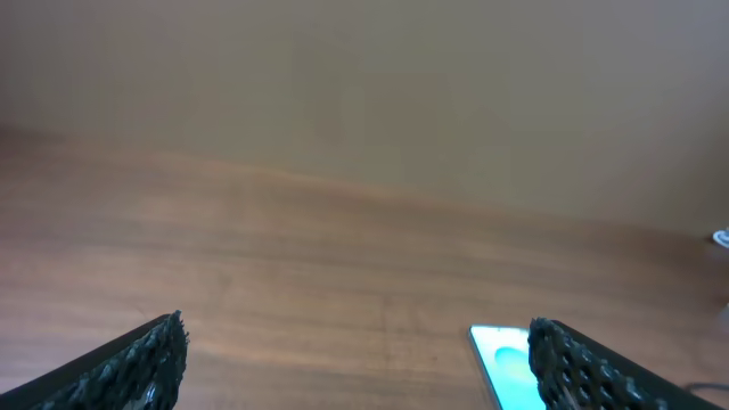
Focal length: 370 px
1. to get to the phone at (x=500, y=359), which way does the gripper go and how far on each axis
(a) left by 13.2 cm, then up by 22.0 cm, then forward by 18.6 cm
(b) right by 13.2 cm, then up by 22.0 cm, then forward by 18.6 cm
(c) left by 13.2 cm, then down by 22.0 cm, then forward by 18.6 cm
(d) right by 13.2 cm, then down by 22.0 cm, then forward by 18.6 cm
d
